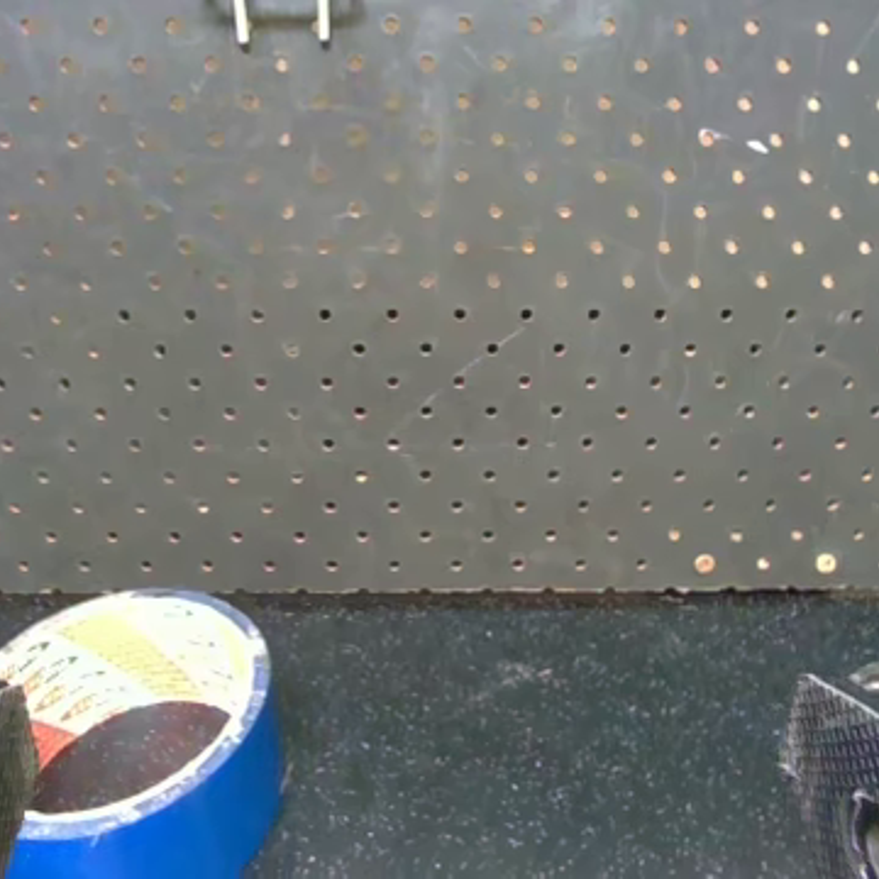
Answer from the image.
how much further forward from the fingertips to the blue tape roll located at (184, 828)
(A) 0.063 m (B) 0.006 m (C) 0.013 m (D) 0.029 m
A
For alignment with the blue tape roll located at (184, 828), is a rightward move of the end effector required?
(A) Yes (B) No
B
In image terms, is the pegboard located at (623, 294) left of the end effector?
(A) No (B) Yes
A
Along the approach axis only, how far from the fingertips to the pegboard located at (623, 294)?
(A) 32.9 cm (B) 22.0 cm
B
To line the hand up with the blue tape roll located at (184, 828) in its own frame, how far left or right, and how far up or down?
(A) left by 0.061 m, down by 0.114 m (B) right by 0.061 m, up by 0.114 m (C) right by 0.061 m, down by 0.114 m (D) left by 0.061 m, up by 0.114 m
A
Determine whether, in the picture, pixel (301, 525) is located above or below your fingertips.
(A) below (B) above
B
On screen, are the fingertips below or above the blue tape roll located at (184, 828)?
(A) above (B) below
A
